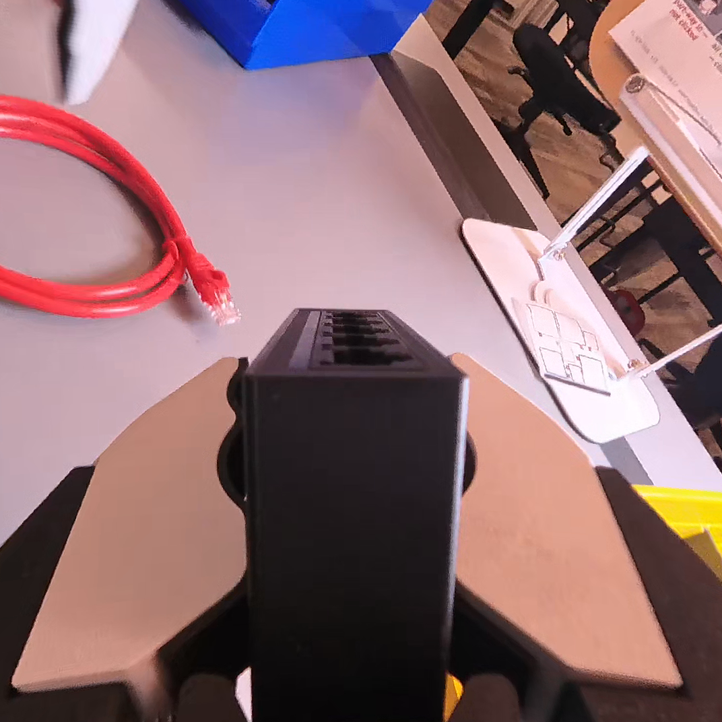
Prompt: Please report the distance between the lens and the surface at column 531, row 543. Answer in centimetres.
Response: 7.7 centimetres

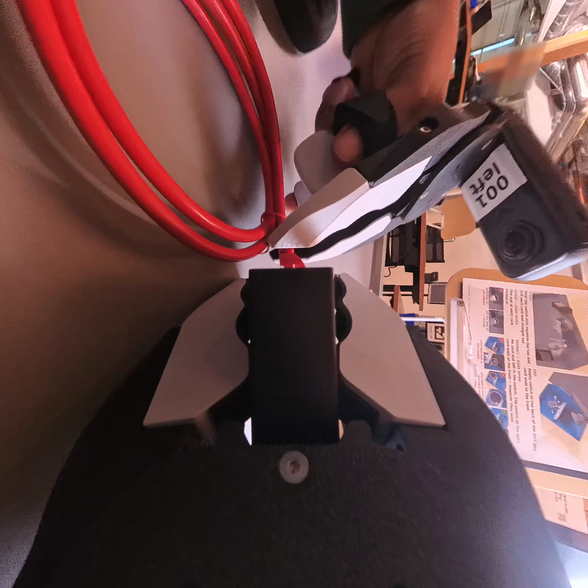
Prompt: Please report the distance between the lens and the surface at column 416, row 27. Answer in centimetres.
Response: 13.4 centimetres

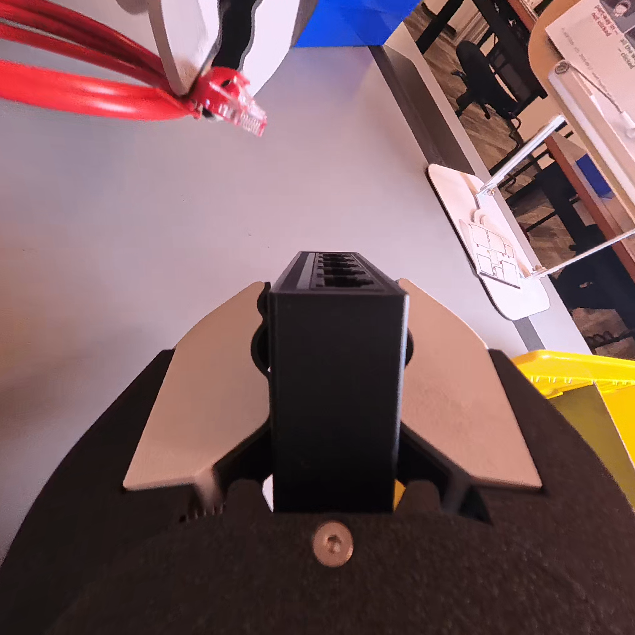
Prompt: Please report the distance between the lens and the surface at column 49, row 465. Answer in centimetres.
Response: 13.5 centimetres

